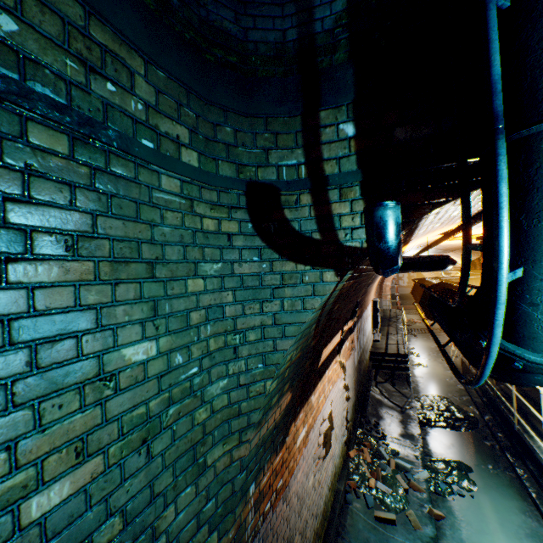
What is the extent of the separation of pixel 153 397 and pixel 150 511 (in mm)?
500

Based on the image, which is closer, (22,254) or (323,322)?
(22,254)

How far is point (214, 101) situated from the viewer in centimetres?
175

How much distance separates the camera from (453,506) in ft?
16.0

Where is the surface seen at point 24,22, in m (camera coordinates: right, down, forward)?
(-0.82, -0.83, 0.91)

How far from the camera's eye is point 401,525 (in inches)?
173

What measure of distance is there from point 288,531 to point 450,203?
3244 millimetres

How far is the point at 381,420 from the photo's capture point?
7.29 m

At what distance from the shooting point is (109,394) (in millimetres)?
1096

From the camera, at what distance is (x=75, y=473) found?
966 millimetres

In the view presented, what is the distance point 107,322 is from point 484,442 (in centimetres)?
893

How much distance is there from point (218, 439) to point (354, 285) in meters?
2.36

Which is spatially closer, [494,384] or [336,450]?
[336,450]

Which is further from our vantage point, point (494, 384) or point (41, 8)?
point (494, 384)

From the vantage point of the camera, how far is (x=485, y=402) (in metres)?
7.91

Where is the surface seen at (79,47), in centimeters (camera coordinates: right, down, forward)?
(-76, -88, 107)

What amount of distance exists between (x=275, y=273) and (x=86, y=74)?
1.38 meters

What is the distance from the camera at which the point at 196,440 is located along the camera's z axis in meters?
1.52

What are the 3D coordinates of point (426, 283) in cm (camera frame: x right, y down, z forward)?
(287, 23, 504)

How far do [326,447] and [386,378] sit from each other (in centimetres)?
711

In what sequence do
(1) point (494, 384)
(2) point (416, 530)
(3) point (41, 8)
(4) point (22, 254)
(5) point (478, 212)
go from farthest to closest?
(1) point (494, 384), (2) point (416, 530), (5) point (478, 212), (3) point (41, 8), (4) point (22, 254)

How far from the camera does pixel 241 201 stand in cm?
185

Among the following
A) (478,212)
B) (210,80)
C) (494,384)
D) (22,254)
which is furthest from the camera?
(494,384)
